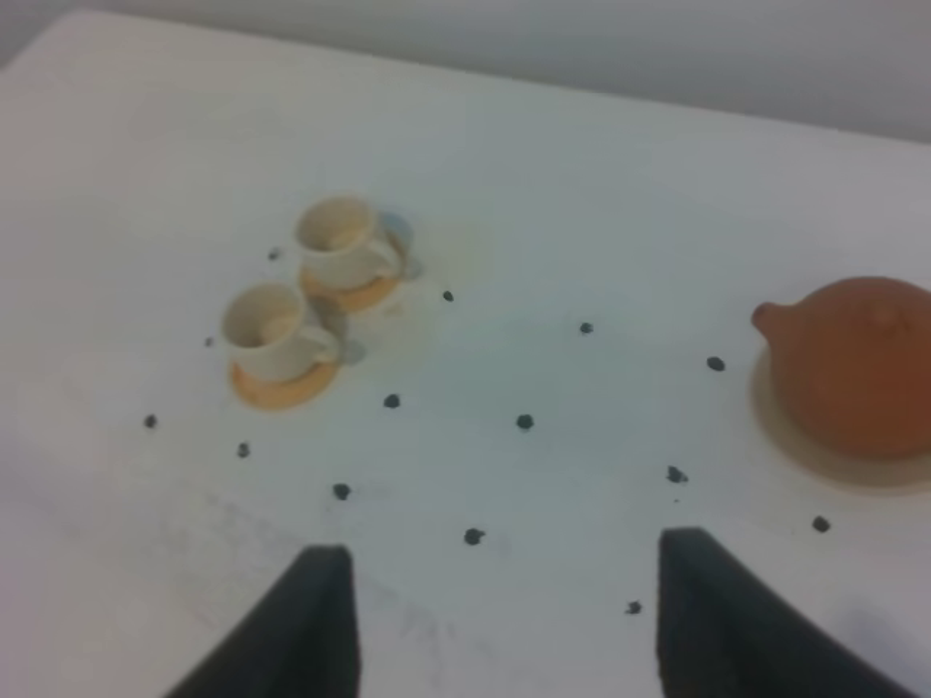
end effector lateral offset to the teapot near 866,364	180 millimetres right
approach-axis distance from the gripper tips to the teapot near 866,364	256 millimetres
